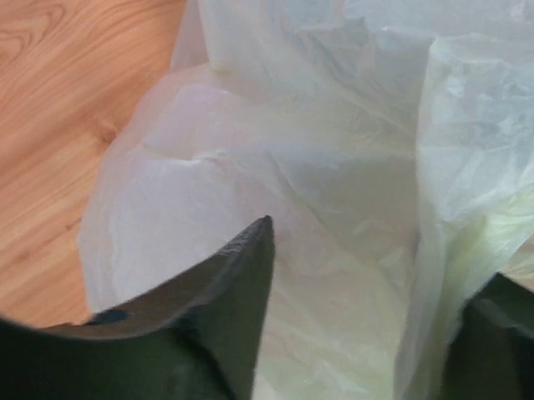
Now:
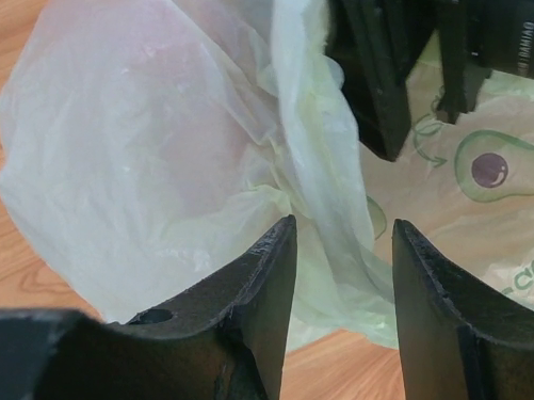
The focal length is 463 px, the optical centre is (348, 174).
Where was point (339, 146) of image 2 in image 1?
moved
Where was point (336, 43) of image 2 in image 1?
moved
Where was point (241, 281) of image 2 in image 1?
on the gripper
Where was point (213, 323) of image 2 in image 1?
on the gripper
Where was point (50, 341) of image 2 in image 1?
on the gripper
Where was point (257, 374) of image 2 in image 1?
on the gripper
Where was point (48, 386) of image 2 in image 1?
on the gripper
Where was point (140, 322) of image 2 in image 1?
on the gripper
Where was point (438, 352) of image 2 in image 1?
on the gripper
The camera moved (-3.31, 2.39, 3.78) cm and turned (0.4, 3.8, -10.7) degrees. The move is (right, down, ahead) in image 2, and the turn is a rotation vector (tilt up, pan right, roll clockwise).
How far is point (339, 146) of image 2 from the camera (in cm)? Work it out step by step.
Match in image 1: it moved, so can't triangulate
Estimated depth ~ 15.0 cm
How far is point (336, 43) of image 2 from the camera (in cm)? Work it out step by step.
Match in image 1: it moved, so can't triangulate
Estimated depth ~ 15.6 cm
